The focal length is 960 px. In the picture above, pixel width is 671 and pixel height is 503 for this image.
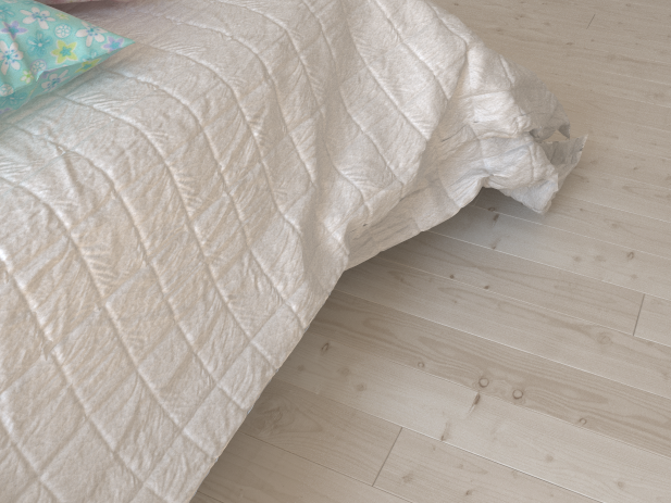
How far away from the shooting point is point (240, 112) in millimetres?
1181

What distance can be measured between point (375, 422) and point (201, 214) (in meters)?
0.45

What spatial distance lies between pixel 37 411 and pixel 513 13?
6.45 feet

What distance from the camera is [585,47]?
238 cm

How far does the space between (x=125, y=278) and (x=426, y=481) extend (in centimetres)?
53

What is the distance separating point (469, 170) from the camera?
162cm

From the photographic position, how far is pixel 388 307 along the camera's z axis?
1585mm

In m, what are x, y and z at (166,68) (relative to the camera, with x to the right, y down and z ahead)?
(-0.21, -0.22, 1.15)

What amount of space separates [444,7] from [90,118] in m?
1.69

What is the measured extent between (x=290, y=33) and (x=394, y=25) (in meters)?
0.25

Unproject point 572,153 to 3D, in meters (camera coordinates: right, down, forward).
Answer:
(0.46, -0.19, 1.91)

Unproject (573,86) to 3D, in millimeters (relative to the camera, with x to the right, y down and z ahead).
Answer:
(542, -378, 2215)

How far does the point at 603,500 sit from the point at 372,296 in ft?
1.54

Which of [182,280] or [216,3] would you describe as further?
[216,3]

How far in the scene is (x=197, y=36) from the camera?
4.01ft

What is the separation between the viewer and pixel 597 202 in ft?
6.06

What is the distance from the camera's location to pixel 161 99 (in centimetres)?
110

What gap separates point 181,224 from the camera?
3.53 ft

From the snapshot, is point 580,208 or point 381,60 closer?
point 381,60

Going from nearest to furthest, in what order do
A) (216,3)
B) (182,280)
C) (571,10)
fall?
1. (182,280)
2. (216,3)
3. (571,10)

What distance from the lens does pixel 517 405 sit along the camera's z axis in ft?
4.71

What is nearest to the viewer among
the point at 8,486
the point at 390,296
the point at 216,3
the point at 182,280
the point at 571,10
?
the point at 8,486

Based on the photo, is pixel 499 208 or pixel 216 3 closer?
pixel 216 3
